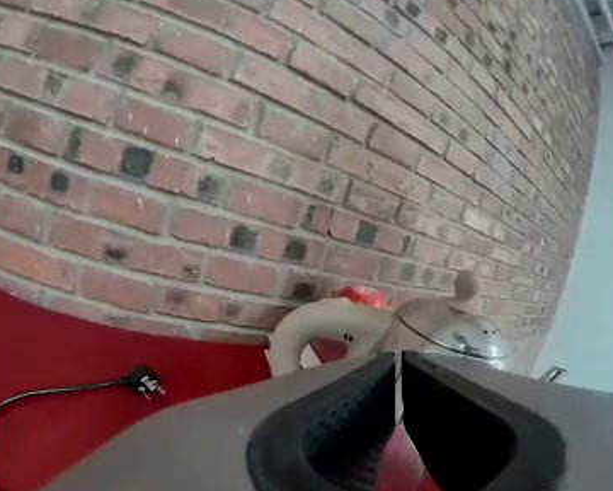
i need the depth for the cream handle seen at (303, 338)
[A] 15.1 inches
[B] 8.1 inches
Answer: [B]
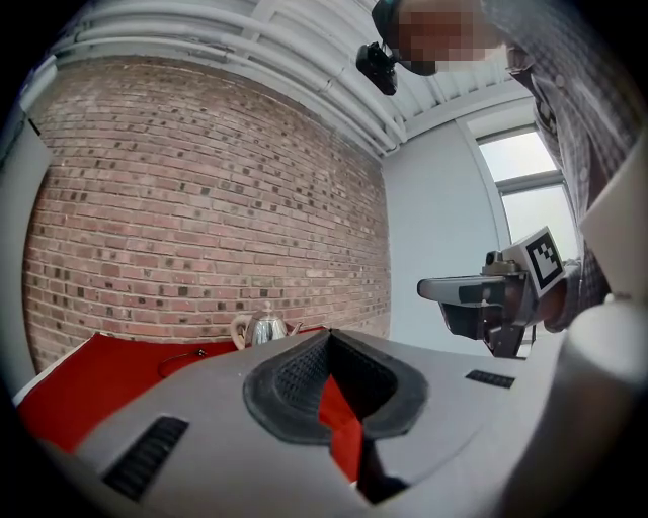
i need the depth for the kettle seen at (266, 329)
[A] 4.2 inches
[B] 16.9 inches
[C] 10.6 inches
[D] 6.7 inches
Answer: [B]
